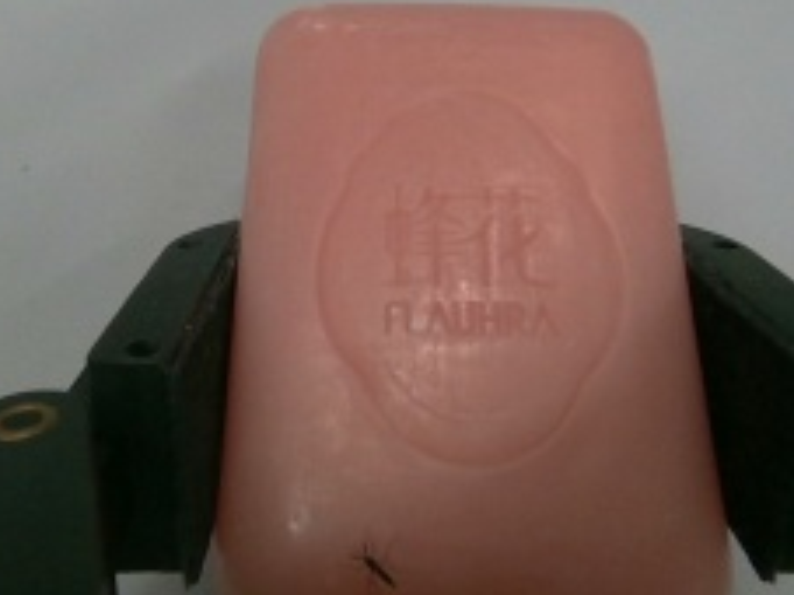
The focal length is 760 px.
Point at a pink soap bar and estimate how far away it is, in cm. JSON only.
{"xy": [473, 505], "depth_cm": 7.3}
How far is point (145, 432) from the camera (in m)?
0.069
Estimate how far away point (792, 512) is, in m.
0.071
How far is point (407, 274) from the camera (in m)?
0.080
